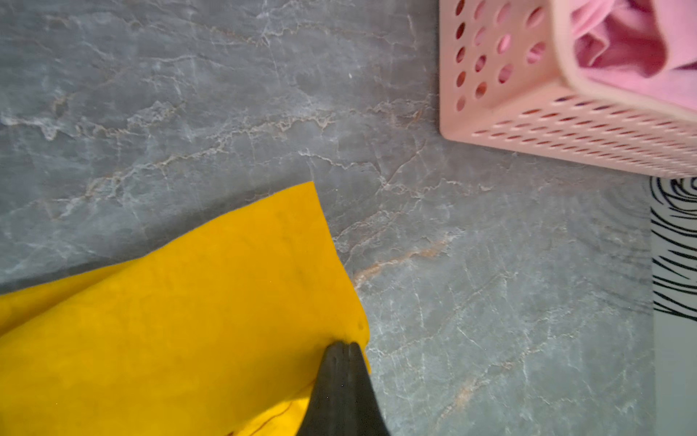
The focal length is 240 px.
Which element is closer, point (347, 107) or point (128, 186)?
point (128, 186)

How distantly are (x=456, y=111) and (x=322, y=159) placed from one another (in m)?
0.09

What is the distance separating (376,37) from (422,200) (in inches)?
4.16

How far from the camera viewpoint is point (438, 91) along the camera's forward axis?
0.18 m

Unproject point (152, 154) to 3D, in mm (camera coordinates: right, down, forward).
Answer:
(-93, -29, 119)

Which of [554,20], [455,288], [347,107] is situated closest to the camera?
[554,20]

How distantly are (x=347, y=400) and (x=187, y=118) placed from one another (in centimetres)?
13.6

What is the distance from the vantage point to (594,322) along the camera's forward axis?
224 mm

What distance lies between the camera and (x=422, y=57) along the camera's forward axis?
0.17 m

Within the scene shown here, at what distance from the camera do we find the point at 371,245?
0.15 meters

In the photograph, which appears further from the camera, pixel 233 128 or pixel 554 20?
pixel 233 128

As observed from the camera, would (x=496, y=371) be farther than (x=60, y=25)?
Yes

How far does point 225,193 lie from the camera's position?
0.13 meters

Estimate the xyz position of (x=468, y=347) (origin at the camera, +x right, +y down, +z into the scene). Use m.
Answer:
(0.091, 0.087, 0.176)

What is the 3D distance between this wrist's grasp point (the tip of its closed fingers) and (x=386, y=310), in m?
0.07

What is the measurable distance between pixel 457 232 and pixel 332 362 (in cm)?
13.5

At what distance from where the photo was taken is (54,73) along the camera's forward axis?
0.11 meters

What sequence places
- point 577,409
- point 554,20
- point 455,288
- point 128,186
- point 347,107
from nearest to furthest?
point 554,20
point 128,186
point 347,107
point 455,288
point 577,409

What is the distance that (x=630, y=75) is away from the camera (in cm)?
14.0

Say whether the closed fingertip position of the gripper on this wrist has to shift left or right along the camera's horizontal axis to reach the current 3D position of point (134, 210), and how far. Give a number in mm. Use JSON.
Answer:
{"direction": "left", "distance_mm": 99}

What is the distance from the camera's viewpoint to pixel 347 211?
0.15 metres

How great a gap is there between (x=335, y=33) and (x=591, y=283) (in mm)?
295

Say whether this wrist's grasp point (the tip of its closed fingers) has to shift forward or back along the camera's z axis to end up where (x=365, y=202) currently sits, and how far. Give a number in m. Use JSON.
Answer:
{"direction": "forward", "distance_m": 0.060}

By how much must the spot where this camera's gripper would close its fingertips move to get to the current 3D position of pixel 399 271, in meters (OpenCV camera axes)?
(0.037, -0.017, 0.065)

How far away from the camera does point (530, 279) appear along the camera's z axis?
0.655 feet

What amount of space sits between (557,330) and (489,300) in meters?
0.08

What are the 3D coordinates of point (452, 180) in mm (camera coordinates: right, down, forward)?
(81, -25, 178)
